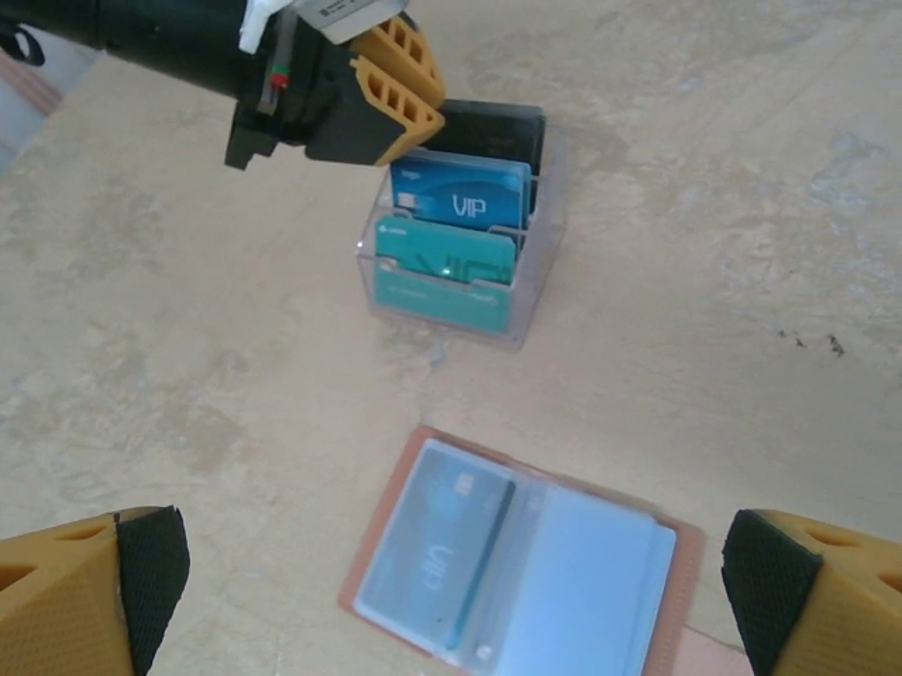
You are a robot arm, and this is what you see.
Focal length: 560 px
1. From the tips of the fingers, how far is it to the card holder near (489, 310)? Tell me briefly.
23.8 cm, roughly.
